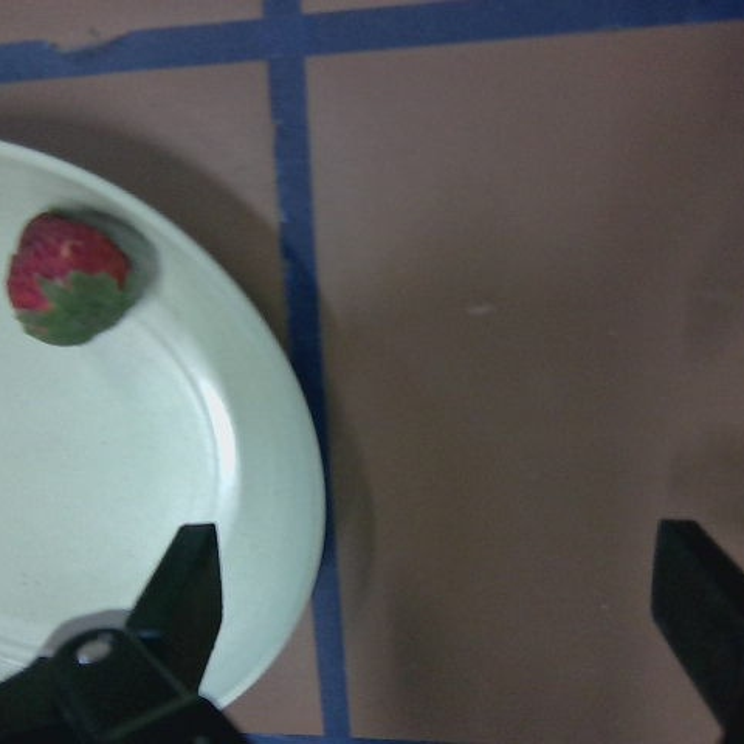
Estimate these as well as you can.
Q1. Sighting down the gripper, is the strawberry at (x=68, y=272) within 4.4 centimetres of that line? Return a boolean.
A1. false

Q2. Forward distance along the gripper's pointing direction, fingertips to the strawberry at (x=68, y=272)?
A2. about 2.5 centimetres

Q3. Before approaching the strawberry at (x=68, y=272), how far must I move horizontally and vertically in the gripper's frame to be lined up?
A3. left 8.7 centimetres and up 5.8 centimetres

